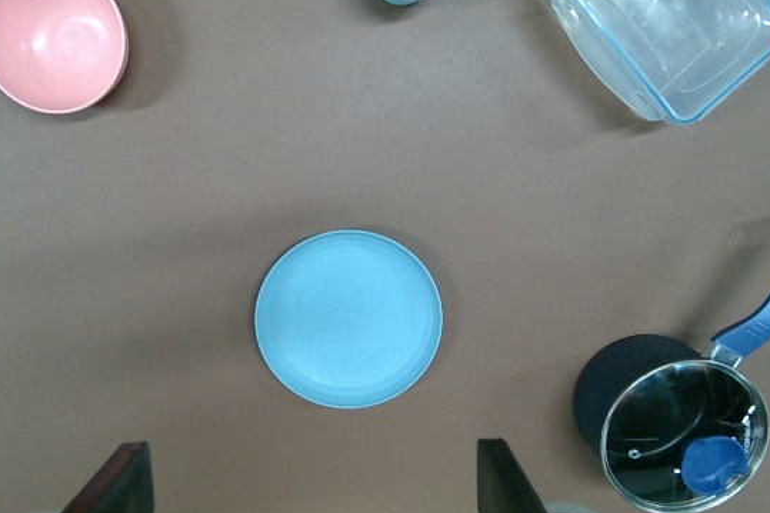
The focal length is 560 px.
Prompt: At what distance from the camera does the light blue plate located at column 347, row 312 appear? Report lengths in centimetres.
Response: 61.0 centimetres

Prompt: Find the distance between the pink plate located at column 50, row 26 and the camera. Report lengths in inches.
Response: 21.2 inches

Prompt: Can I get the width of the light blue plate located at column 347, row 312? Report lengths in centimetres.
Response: 20.1 centimetres

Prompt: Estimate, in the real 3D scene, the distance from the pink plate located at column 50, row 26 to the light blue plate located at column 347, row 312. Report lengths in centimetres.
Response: 41.7 centimetres

